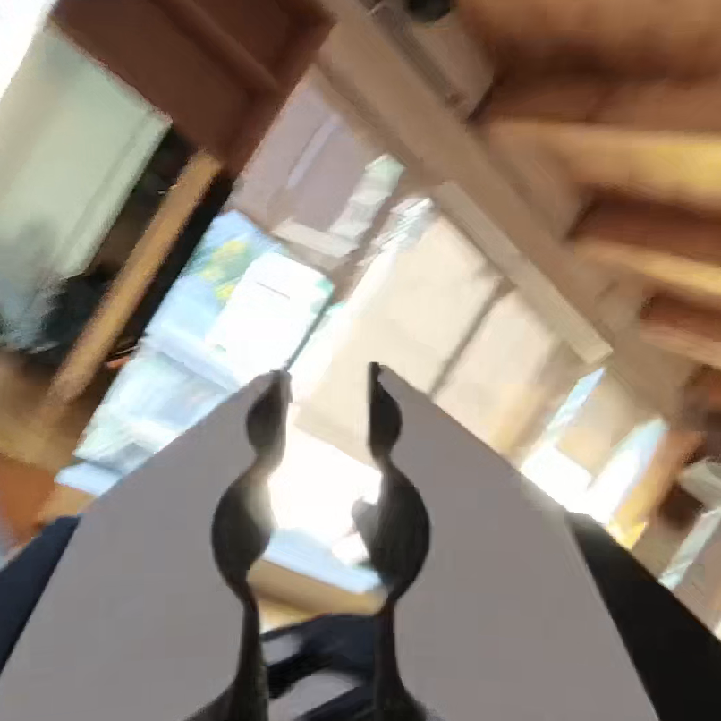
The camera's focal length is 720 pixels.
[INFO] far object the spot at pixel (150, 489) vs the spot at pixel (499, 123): spot at pixel (499, 123)
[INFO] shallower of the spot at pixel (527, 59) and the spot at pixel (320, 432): spot at pixel (527, 59)
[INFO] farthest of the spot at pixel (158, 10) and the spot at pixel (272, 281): spot at pixel (272, 281)
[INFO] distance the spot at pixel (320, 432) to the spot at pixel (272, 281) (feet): 3.6
